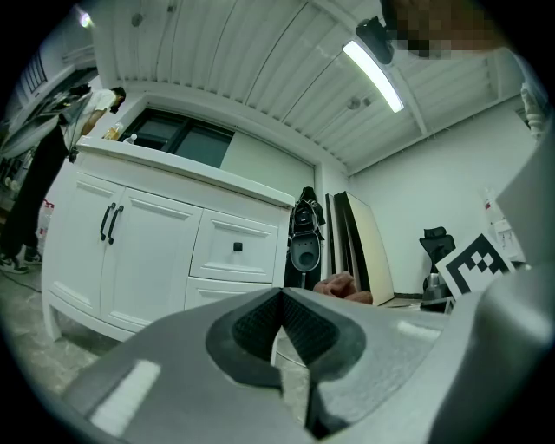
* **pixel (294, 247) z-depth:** 1.5 m
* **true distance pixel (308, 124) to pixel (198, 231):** 2.5 m
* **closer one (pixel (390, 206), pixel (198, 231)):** pixel (198, 231)
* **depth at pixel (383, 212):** 2.0 m
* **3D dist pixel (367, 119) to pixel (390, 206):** 1.6 m
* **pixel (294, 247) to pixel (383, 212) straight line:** 1.9 m
